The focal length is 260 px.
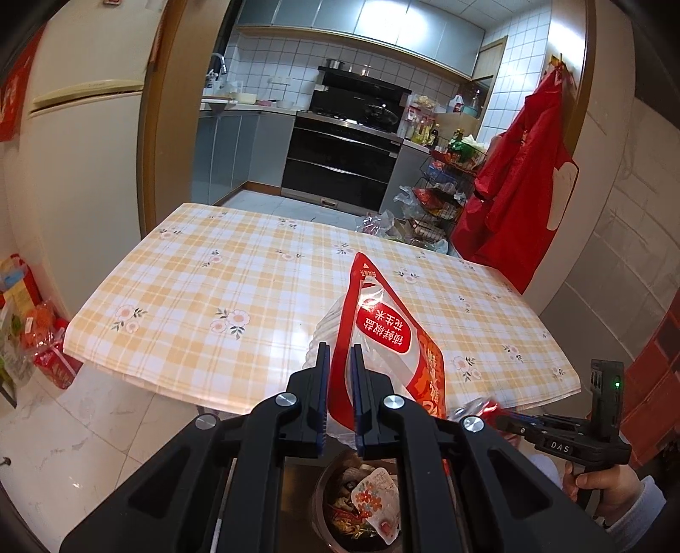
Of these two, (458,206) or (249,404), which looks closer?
(249,404)

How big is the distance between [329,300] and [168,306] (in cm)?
30.9

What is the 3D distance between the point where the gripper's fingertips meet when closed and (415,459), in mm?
81

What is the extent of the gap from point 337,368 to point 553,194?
105.3 cm

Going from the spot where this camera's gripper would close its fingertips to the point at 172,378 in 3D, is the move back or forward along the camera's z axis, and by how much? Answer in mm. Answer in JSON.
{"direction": "forward", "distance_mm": 162}

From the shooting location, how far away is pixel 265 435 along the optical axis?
0.198 ft

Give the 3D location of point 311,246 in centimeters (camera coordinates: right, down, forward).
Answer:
(-6.9, -9.5, 67.3)

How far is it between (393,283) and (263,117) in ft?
6.485

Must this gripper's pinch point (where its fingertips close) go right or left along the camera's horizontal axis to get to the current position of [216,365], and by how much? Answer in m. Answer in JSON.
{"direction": "left", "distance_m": 0.174}

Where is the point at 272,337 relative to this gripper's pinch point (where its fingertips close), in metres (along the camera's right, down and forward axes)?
(-0.106, 0.054, 0.275)

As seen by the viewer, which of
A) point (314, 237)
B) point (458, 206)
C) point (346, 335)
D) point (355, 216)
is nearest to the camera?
point (346, 335)

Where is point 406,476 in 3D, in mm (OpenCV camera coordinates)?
(16, 46, 48)

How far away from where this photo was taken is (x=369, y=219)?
5.531 ft

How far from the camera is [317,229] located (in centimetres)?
76.2

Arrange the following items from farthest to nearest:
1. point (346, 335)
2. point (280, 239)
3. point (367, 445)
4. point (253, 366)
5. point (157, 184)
point (157, 184) → point (280, 239) → point (253, 366) → point (346, 335) → point (367, 445)

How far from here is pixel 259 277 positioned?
0.519 m

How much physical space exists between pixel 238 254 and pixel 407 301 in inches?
15.84

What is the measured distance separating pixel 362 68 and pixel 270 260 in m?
2.517

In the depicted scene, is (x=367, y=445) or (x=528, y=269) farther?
(x=528, y=269)

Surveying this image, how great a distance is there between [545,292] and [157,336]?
1.448 metres

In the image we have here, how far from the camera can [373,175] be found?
82.89 inches

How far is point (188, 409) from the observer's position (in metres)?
0.671

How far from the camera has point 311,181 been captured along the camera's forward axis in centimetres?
218.1

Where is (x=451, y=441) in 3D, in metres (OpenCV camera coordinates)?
(0.034, 0.048, 0.063)

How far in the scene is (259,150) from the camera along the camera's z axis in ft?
6.557

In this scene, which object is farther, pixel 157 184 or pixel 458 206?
pixel 458 206

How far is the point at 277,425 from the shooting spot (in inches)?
2.60
